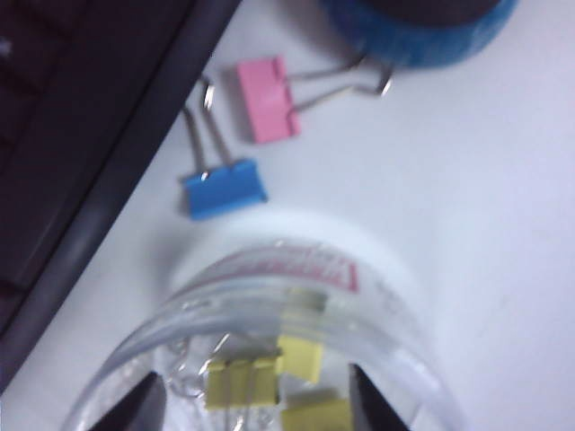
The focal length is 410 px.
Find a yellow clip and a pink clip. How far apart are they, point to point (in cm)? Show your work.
Yellow clip: pixel (238, 383), depth: about 14.2 cm
Pink clip: pixel (274, 120), depth: about 12.8 cm
Gap in the image plane: about 8.9 cm
Depth gap = 14.2 - 12.8 = 1.4 cm
Total distance = sqrt(gap in the image plane^2 + depth gap^2) = sqrt(8.9^2 + 1.4^2) = 9.0 cm
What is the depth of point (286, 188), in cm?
13.6
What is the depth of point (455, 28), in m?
0.100
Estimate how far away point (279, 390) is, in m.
0.144
